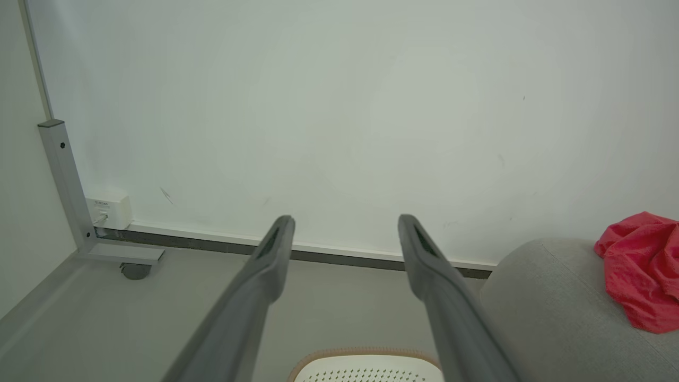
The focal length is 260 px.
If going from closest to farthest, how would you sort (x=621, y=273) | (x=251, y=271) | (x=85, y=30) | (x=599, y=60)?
(x=251, y=271) < (x=621, y=273) < (x=85, y=30) < (x=599, y=60)

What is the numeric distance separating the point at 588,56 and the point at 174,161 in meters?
1.045

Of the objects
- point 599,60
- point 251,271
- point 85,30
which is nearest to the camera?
point 251,271

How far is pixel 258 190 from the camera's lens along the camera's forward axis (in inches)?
27.58

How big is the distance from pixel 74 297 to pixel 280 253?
78.5 cm

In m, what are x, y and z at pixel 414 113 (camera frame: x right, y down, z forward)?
(0.182, -0.218, 0.631)

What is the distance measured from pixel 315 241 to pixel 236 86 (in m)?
0.465

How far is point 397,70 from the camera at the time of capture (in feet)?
1.915

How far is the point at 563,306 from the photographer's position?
0.460m

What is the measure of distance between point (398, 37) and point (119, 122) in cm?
66.9

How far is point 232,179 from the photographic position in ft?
2.233

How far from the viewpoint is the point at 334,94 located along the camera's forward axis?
599 millimetres

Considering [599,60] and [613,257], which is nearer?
[613,257]

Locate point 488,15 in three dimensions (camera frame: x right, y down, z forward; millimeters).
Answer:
(321, -405, 540)

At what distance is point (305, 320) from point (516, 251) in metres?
0.535

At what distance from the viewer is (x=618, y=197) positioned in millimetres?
793

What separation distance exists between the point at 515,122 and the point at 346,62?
1.504ft

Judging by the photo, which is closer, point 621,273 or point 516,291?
point 621,273

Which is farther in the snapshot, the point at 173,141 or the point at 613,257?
the point at 173,141

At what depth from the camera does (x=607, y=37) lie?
1.862 ft

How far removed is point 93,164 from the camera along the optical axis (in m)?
0.633

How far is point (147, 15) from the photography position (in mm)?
500

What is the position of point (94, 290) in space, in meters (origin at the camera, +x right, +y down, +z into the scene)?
(-0.586, 0.210, 0.591)
